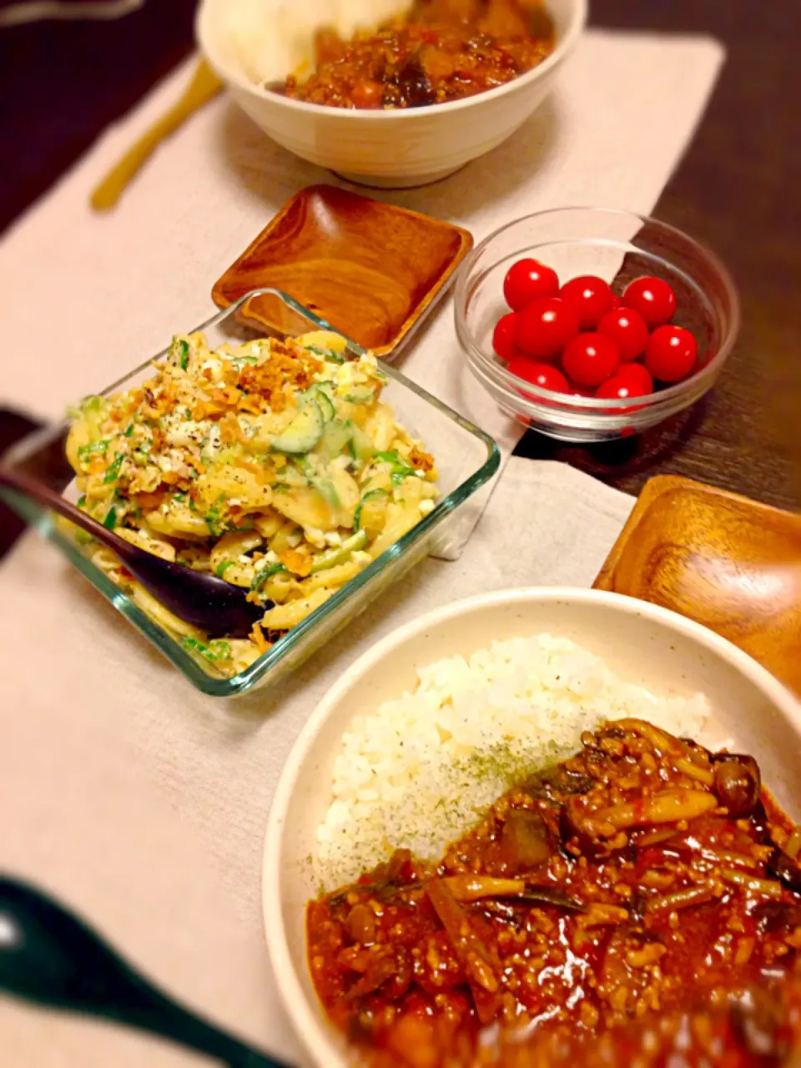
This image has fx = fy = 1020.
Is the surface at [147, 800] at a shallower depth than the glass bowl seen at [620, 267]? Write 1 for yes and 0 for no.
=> 1
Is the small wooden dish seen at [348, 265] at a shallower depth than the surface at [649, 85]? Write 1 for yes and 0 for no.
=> 1
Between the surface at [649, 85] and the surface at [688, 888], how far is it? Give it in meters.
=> 0.455m
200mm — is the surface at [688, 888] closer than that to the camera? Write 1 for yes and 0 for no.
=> 0
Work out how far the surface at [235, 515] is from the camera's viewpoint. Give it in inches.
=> 15.3in
